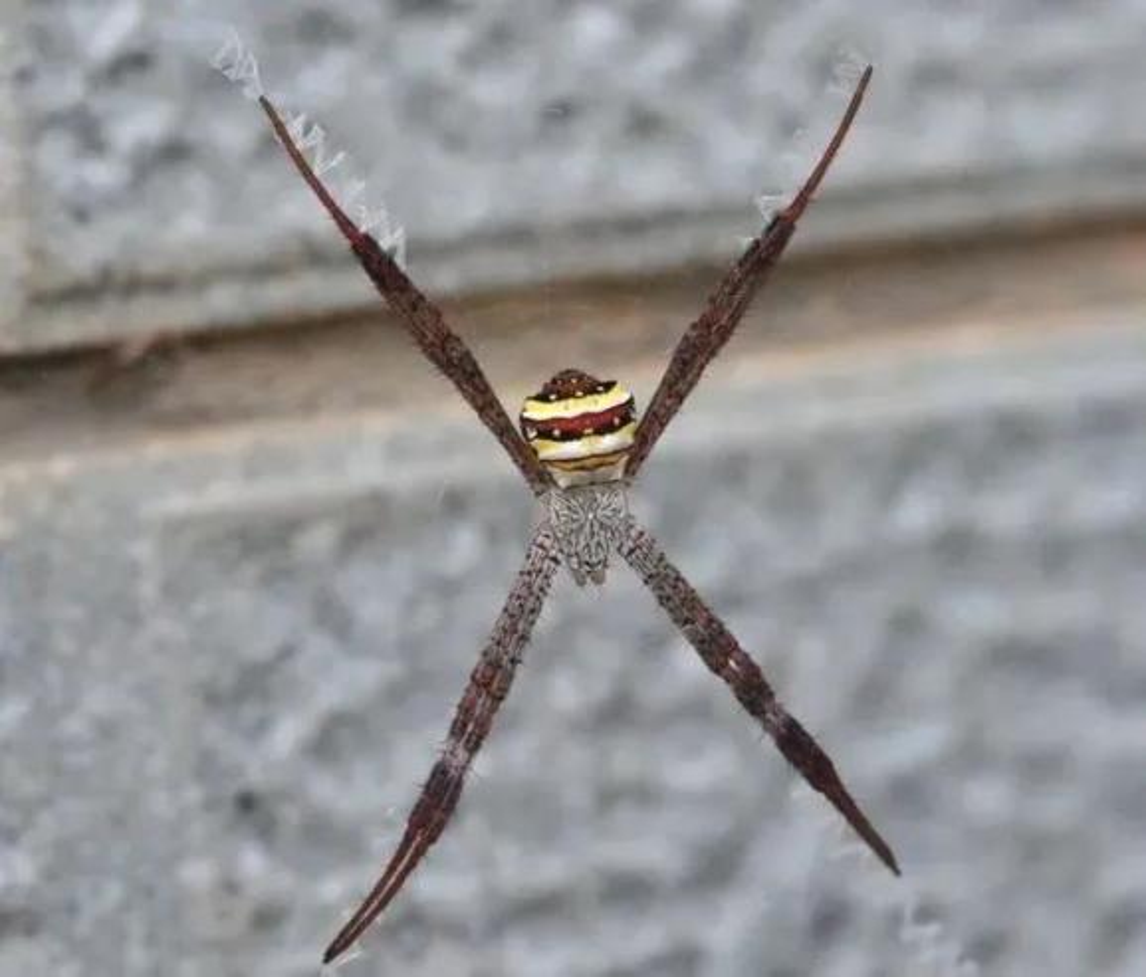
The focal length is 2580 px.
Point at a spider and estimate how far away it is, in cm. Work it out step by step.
Pixel: (585, 518)
Opposite edges: (340, 954), (863, 74)
Span in the image = √((863 - 340)² + (954 - 74)²) = 1024 px
True span ≈ 5.9 cm
Depth = focal length · true span / span in the image = 2580 · 5.9 / 1024 = 14.9 cm
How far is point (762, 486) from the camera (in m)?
0.170
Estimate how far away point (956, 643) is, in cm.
17.3
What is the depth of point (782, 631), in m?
0.173
